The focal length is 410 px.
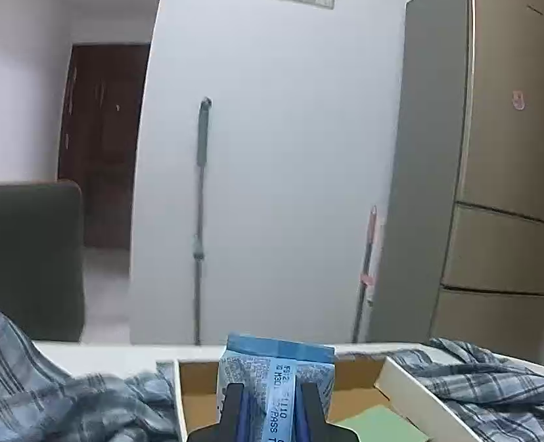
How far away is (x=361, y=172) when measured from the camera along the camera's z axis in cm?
152.8

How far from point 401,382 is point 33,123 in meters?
3.60

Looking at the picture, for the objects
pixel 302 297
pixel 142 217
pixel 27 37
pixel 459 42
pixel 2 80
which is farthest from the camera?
pixel 27 37

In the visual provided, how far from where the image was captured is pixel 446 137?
1.16 m

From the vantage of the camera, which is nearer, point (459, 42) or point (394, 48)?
point (459, 42)

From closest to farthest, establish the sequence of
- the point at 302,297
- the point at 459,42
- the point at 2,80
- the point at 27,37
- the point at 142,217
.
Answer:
the point at 459,42 < the point at 142,217 < the point at 302,297 < the point at 2,80 < the point at 27,37

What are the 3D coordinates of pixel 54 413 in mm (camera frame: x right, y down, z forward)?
(-157, 130, 233)

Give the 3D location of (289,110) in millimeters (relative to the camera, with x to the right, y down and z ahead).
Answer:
(63, -409, 1453)

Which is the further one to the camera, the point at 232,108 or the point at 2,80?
the point at 2,80

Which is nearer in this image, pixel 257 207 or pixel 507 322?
pixel 507 322

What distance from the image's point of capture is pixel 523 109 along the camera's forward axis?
105.3 centimetres

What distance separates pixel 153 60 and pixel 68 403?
4.387 ft

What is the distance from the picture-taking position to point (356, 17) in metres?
1.44

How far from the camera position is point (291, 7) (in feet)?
4.59

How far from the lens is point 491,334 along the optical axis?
115.3 centimetres

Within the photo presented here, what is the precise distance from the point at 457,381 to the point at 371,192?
1172 millimetres

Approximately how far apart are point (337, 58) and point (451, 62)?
46.3cm

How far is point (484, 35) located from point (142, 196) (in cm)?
125.1

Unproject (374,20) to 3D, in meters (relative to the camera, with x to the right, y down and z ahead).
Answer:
(0.404, -0.826, 1.453)

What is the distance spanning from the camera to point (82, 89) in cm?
370.1

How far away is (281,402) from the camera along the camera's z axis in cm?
10.9

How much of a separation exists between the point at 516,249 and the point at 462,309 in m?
0.28

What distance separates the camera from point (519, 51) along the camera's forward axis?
102.5cm
